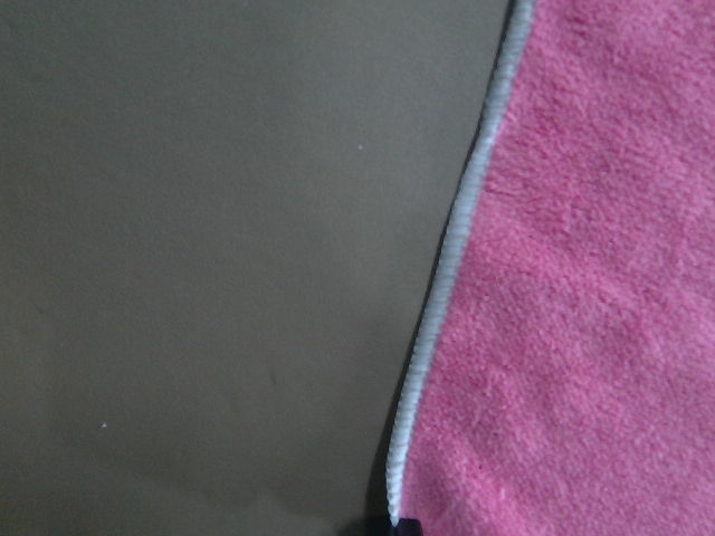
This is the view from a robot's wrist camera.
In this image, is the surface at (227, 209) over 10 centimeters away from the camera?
yep

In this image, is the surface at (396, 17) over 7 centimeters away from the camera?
yep

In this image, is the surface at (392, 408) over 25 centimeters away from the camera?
nope

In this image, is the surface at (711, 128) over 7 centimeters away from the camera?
yep

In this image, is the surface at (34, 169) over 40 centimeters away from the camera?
nope

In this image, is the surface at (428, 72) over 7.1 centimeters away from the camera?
yep

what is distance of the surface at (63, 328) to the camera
15.4 centimeters

